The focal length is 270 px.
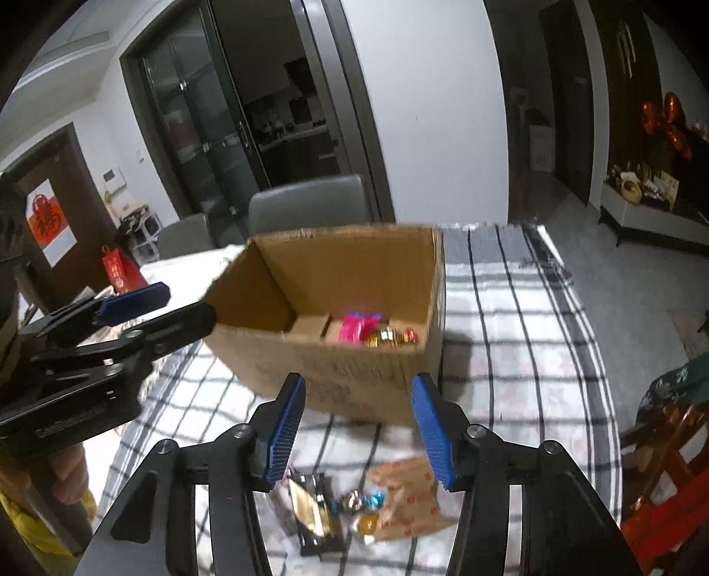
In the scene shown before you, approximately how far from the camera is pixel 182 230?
0.796 meters

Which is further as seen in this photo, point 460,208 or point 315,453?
point 460,208

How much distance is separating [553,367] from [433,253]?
20.2 centimetres

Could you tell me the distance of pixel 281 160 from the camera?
309.2cm

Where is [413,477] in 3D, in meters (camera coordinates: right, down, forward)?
(0.047, 0.149, 0.200)

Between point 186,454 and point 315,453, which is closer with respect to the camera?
point 186,454

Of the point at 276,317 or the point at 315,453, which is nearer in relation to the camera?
the point at 315,453

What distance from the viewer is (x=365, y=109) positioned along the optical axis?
998 millimetres

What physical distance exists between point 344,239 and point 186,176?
6.456 feet

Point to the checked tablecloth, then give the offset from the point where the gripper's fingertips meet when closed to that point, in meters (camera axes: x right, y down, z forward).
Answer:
(523, 319), offset (0.222, -0.017, 0.194)

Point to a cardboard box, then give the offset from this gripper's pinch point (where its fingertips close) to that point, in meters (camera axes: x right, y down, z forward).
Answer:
(355, 283), offset (-0.005, -0.063, 0.204)

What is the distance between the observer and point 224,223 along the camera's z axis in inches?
71.19

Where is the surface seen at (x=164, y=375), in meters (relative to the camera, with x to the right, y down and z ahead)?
(-0.363, 0.131, 0.405)

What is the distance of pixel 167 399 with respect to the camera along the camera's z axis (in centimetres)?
36.1

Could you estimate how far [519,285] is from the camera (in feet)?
1.213

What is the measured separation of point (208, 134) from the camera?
50.65 inches

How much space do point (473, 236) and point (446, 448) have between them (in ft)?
1.609

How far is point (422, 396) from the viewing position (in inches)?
4.12

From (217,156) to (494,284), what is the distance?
1777 millimetres

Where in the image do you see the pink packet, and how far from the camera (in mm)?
[355,330], 335 mm

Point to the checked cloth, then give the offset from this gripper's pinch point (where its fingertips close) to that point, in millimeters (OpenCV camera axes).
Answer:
(510, 354), offset (185, 23, 164)
